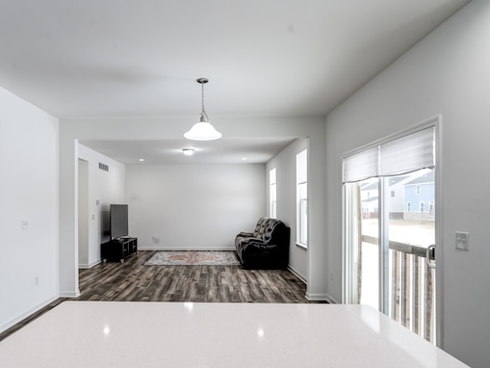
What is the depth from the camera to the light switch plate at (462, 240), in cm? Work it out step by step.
Opposite edges: (461, 231), (461, 250)
Actual span across the view: about 12.2 cm
Span in pixels = 250 - 231 = 19 px
Focal length: about 320 px
Depth = focal length * actual span / span in pixels = 320 * 12.2 / 19 = 205.5 cm
